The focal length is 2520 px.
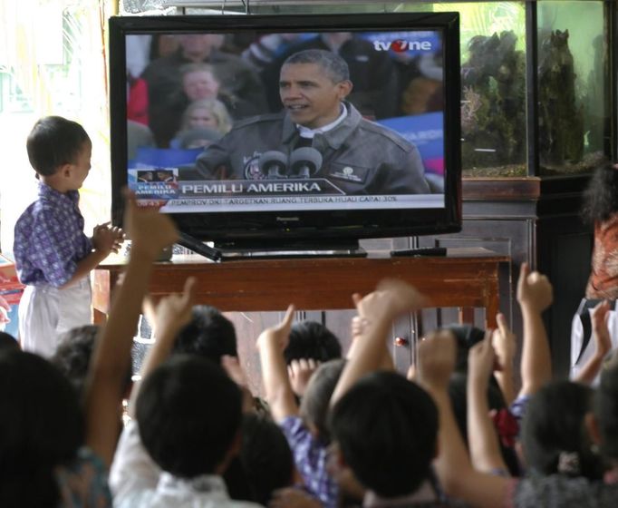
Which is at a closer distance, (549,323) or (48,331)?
(48,331)

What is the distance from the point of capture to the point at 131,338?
3.81m

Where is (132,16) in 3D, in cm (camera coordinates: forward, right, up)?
(844, -59, 79)

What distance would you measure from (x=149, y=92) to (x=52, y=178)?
0.77 meters

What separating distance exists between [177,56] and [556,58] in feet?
6.76

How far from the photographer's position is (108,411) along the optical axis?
3693mm

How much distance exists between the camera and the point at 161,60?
8547 millimetres

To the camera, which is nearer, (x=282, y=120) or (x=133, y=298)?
(x=133, y=298)

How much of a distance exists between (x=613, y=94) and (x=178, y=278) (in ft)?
9.27

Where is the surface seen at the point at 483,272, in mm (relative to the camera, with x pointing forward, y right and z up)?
(8258, 571, -61)

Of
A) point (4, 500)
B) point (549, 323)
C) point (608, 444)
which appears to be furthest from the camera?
point (549, 323)

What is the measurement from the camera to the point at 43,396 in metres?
3.10

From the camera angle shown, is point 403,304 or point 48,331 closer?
point 403,304

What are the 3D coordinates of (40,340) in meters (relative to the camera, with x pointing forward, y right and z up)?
(7.86, -0.84, -0.27)

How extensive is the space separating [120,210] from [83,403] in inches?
190

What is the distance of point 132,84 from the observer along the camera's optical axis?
8.56 m

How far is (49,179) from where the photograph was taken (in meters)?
7.91

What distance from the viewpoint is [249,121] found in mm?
8555

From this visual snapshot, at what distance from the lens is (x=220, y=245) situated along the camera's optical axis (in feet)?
28.2

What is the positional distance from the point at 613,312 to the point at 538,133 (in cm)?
120

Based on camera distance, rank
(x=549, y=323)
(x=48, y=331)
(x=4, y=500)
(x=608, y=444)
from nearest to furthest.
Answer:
1. (x=4, y=500)
2. (x=608, y=444)
3. (x=48, y=331)
4. (x=549, y=323)

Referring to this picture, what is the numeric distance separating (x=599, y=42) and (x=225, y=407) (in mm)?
6990

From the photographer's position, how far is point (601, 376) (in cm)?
413
